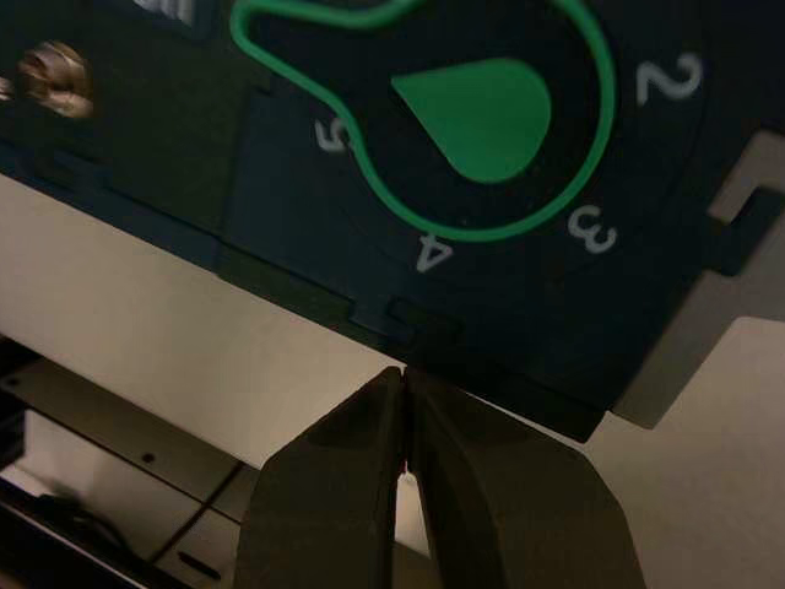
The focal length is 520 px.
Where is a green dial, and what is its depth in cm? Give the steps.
Location: (477, 117)
Edge pixels: (428, 133), (551, 110)
Size in the image = sqrt((551 - 428)**2 + (133 - 110)**2) = 125 px
Real size ~ 1.9 cm
Distance from the camera = focal length * real size / size in the image = 520 * 1.9 / 125 = 7.9 cm
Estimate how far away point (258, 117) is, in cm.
11.5
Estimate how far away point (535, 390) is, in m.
0.117
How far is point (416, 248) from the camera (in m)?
0.114
